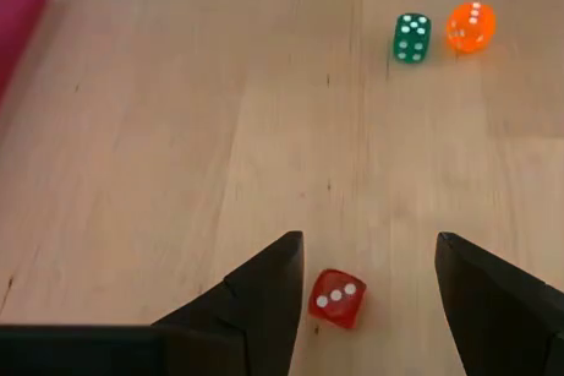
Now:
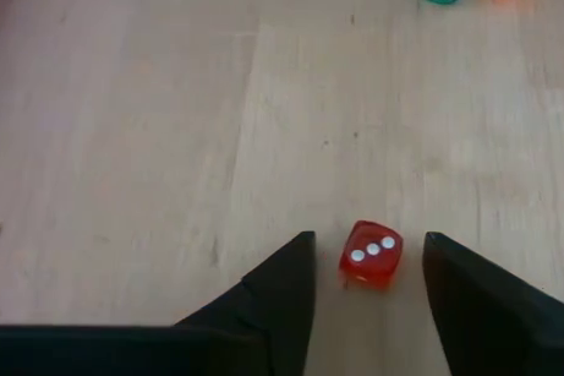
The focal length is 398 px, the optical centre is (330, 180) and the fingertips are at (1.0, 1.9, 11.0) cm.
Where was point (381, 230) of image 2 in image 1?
[344, 278]
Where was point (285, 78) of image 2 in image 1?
[266, 137]
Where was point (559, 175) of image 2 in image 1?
[518, 218]
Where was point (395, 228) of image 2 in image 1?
[359, 274]
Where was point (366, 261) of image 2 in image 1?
[330, 306]
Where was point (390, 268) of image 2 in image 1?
[353, 312]
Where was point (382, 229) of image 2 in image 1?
[345, 277]
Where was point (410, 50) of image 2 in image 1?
[380, 107]
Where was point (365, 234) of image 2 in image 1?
[329, 282]
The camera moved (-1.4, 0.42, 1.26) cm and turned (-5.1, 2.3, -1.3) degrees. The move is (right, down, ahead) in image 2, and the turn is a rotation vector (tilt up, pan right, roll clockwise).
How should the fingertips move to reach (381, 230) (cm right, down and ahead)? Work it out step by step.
Match in image 1: (344, 278)
Lens distortion: small
With the camera's turn undone = (344, 278) rotated by (5.1, -2.3, 1.3) degrees = (326, 241)
Disparity in x = 326 − 381 = -55 px
Pixels from centre = 326 − 330 = -4 px
Depth = (focal length × move right − pixels from centre × move ahead) ÷ disparity = (398 × (-1.4) − (-4) × 1.26) ÷ (-55) = (-557.2 − (-5.04)) ÷ (-55) = -552.16 ÷ (-55) = 10.0 cm
Right of the camera = (x − centre x) × depth ÷ focal length = (381 − 330) × 10.0 ÷ 398 = 1.3 cm
Down from the camera = (y − centre y) × depth ÷ focal length = (230 − 180) × 10.0 ÷ 398 = 1.3 cm
From the fingertips = (right, down, depth) − fingertips = (1.3, 1.3, 10.0) − (1.0, 1.9, 11.0) = (0.3, -0.6, -1.0) cm
Would closing now pinch that exact spot? yes
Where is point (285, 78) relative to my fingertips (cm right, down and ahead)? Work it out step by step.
Match in image 1: (266, 137)
Lens distortion: small
With the camera's turn undone = (266, 137) rotated by (5.1, -2.3, 1.3) degrees = (250, 99)
Disparity in x = 250 − 285 = -35 px
Pixels from centre = 250 − 330 = -80 px
Depth = (focal length × move right − pixels from centre × move ahead) ÷ disparity = (398 × (-1.4) − (-80) × 1.26) ÷ (-35) = (-557.2 − (-100.8)) ÷ (-35) = -456.4 ÷ (-35) = 13.0 cm
Right of the camera = (x − centre x) × depth ÷ focal length = (285 − 330) × 13.0 ÷ 398 = -1.5 cm
Down from the camera = (y − centre y) × depth ÷ focal length = (78 − 180) × 13.0 ÷ 398 = -3.3 cm
From the fingertips = (right, down, depth) − fingertips = (-1.5, -3.3, 13.0) − (1.0, 1.9, 11.0) = (-2.5, -5.2, 2.0) cm
Would closing now pinch that exact spot? no
